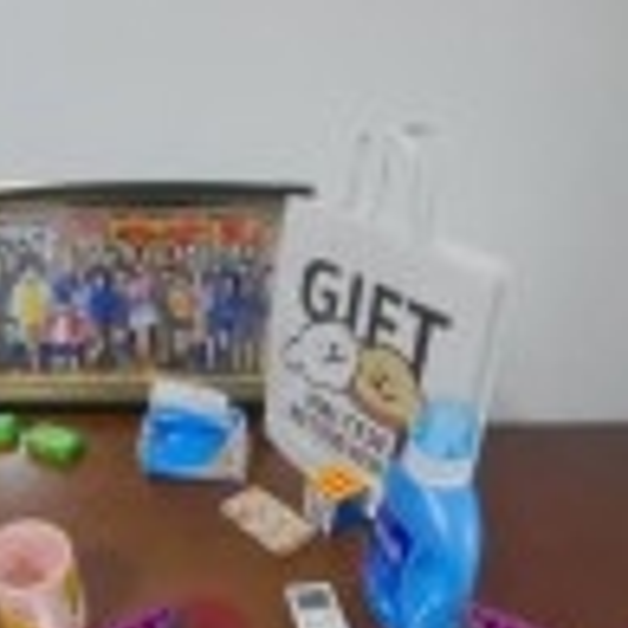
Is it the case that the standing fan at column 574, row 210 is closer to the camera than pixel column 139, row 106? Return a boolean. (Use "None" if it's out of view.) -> None
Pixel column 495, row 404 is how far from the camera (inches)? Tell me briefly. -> Roughly 42.2 inches from the viewpoint.
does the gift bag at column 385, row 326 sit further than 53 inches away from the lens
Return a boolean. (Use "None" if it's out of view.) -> False
